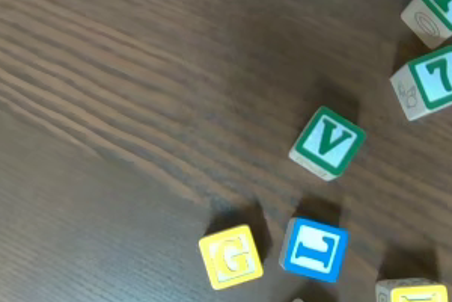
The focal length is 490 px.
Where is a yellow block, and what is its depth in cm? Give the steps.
Position in the image: (228, 246)
Endpoints: (205, 265), (256, 249)
Size in pixels = √((256 - 205)² + (265 - 249)²) = 53 px
Real size ≈ 3.0 cm
Depth = focal length · real size / size in pixels = 490 · 3.0 / 53 = 27.7 cm
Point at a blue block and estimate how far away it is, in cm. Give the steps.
Position in the image: (314, 246)
Endpoints: (285, 242), (342, 257)
Size in pixels = √((342 - 285)² + (257 - 242)²) = 59 px
Real size ≈ 3.2 cm
Depth = focal length · real size / size in pixels = 490 · 3.2 / 59 = 26.6 cm
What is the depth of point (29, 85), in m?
0.323
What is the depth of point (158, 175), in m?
0.312
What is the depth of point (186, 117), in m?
0.312
